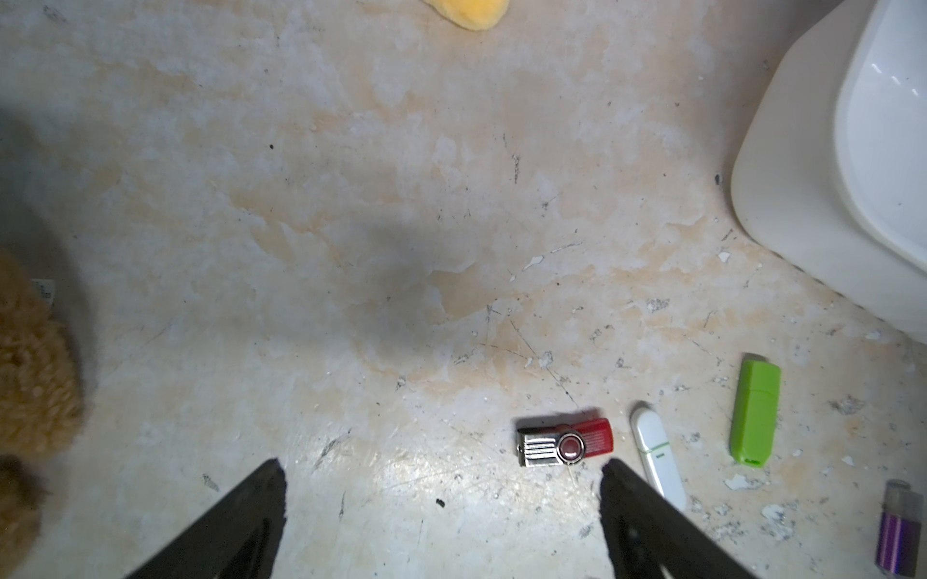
> What is the distance that the fingertips are from the green flash drive near x=758, y=387?
20.4 cm.
> What is the distance that the fingertips are from the red drive near x=561, y=445?
11.0 cm.
